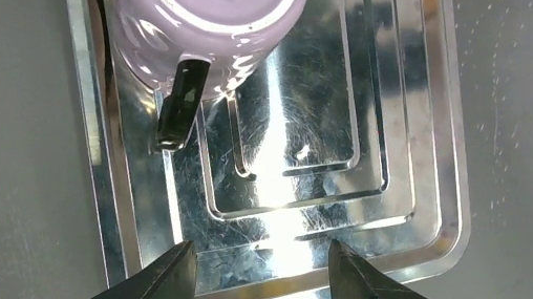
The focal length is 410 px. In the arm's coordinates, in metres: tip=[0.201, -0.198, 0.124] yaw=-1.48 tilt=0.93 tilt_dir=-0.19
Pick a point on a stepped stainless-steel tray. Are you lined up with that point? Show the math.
Stepped stainless-steel tray: at (338, 143)
Spot straight below the gripper: (201, 232)
Offset right in the image ~ 0.094 m
Offset up in the image ~ 0.059 m
Image right, in the arm's axes = (cos(yaw), sin(yaw)) = (cos(-1.48), sin(-1.48)) = (0.091, -0.996)
Image up, in the arm's axes = (-sin(yaw), cos(yaw)) = (0.996, 0.091)
Move = offset right * image right + offset up * image up = 0.094 * (0.091, -0.996) + 0.059 * (0.996, 0.091) = (0.067, -0.088) m
Target = tip + move = (0.201, -0.198) + (0.067, -0.088) = (0.268, -0.286) m
Length of the move = sqrt(0.067**2 + (-0.088)**2) = 0.111 m
Lined up (within 0.02 m)? 0.111 >= 0.02, so no
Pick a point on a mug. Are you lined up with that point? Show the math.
Mug: at (203, 12)
Spot straight below the gripper: (201, 232)
Offset right in the image ~ -0.017 m
Offset up in the image ~ 0.095 m
Image right, in the arm's axes = (cos(yaw), sin(yaw)) = (cos(-1.48), sin(-1.48)) = (0.091, -0.996)
Image up, in the arm's axes = (-sin(yaw), cos(yaw)) = (0.996, 0.091)
Move = offset right * image right + offset up * image up = -0.017 * (0.091, -0.996) + 0.095 * (0.996, 0.091) = (0.093, 0.026) m
Target = tip + move = (0.201, -0.198) + (0.093, 0.026) = (0.294, -0.172) m
Length of the move = sqrt(0.093**2 + 0.026**2) = 0.097 m
Lined up (within 0.02 m)? 0.097 >= 0.02, so no
